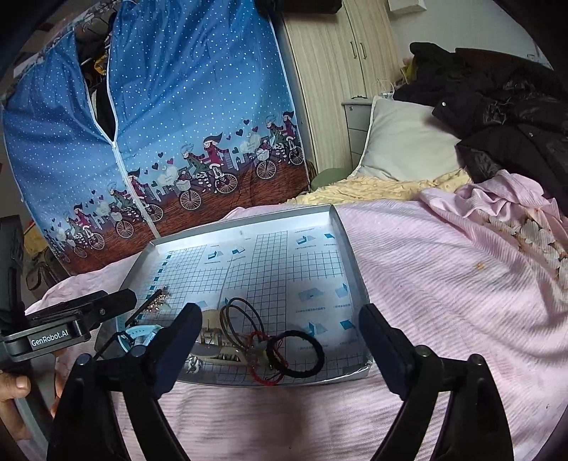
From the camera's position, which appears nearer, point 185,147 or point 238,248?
point 238,248

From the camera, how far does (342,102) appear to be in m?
0.869

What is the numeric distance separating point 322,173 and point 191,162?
608 mm

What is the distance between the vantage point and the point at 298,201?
0.524 metres

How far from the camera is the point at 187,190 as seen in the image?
84.3 cm

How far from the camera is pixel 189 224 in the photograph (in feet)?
3.059

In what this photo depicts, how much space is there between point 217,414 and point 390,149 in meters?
0.668

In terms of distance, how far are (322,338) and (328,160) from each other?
40.29 inches

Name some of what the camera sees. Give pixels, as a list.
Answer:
- red cord [263, 376]

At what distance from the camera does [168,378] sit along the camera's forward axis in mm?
65

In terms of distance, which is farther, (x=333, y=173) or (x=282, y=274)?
(x=333, y=173)

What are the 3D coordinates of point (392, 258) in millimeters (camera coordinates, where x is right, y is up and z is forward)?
(136, -14, 241)

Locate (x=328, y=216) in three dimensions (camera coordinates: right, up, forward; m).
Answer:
(0.075, 0.048, 0.333)

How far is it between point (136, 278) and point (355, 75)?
1206 millimetres

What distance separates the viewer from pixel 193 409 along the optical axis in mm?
161

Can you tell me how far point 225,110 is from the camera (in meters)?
0.710

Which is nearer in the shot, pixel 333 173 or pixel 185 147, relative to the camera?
pixel 185 147

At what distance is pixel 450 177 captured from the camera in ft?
1.261
